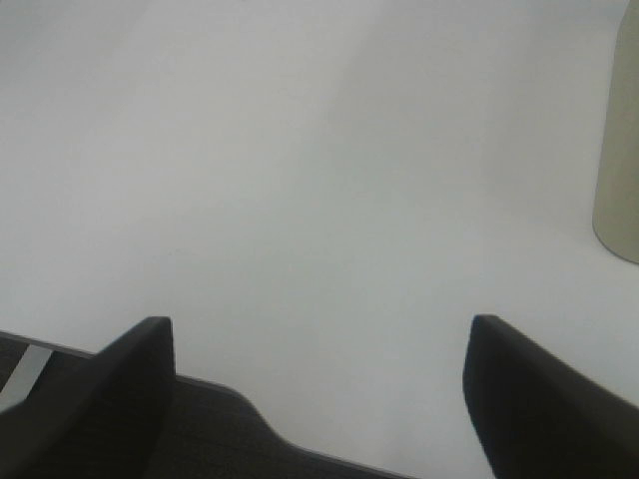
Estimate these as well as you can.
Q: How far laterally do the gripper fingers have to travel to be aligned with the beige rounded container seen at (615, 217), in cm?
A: My estimate is 21.5 cm to the right.
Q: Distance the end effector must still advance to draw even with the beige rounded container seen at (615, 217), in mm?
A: 231 mm from the fingertips.
